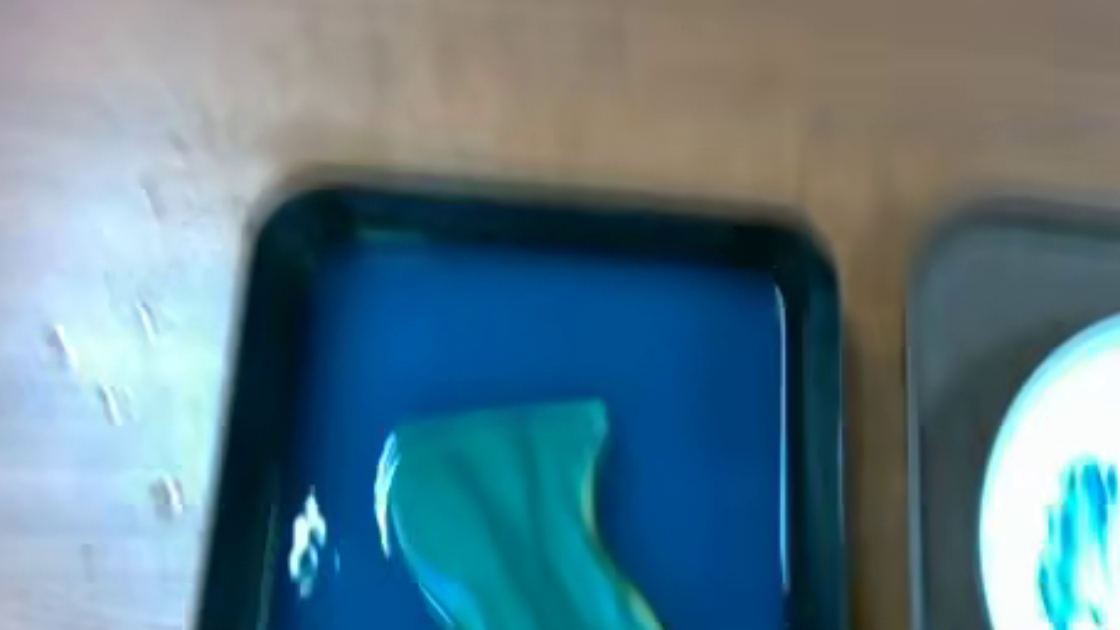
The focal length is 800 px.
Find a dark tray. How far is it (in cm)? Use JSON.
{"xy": [449, 299], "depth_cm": 28.4}
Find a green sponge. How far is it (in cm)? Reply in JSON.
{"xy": [488, 471], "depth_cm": 24.7}
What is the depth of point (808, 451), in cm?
28.1
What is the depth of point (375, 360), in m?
0.277
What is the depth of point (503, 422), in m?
0.249
